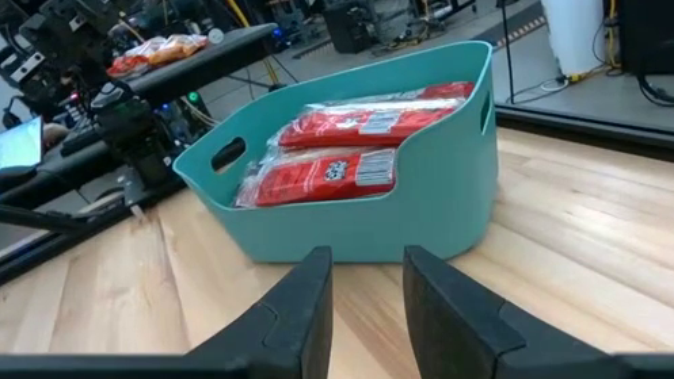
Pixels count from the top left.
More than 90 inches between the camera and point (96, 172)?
no
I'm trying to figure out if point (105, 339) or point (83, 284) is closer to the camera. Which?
point (105, 339)
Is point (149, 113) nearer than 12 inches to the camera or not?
no
